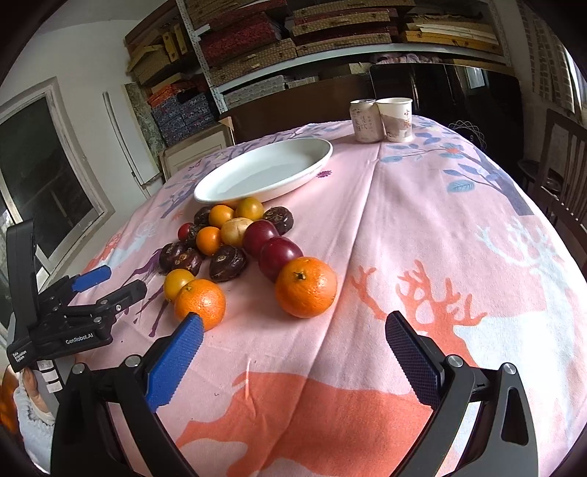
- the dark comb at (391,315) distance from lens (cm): No dark comb in this image.
- farther from camera (the tangerine at (306,286) vs the surface at (380,172)): surface at (380,172)
- depth reading for the surface at (152,175) (cm): 139
- plate (x, y): (264,170)
- the surface at (184,148) depth (cm): 131
